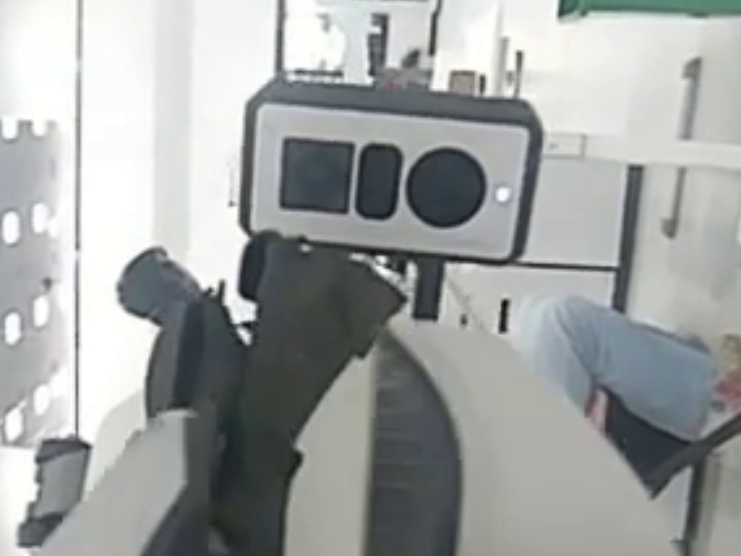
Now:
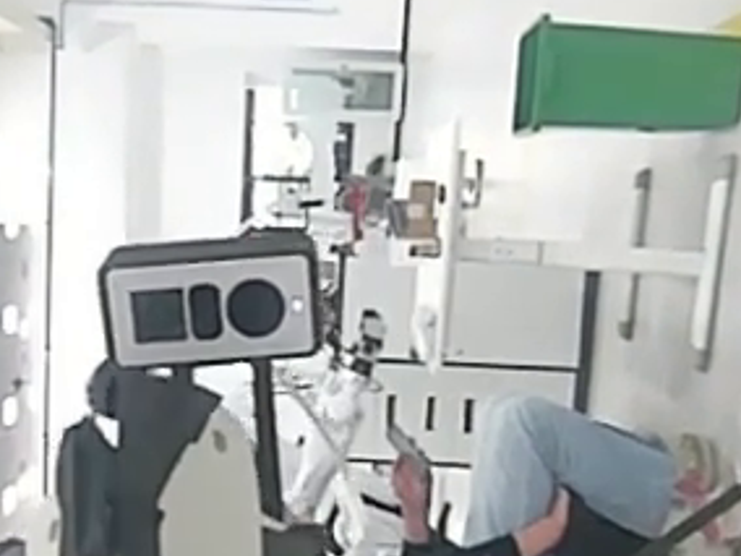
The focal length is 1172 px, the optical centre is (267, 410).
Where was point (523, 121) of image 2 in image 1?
[568, 7]
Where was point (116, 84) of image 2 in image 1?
out of view
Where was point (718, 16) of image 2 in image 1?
out of view
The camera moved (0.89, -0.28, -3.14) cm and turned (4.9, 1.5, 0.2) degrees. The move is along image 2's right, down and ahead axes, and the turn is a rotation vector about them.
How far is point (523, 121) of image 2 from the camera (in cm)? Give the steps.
Same point in image 1: (568, 7)
Lens distortion: small
Without the rotation = (568, 7) rotated by (-4.9, -1.5, -0.2) degrees = (527, 117)
Shift in x = 527 - 523 = 4 px, too small to triangulate
Depth ≈ 262.6 cm
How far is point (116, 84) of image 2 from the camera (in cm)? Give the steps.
Same point in image 1: out of view, so can't triangulate
Depth ≈ 732.9 cm
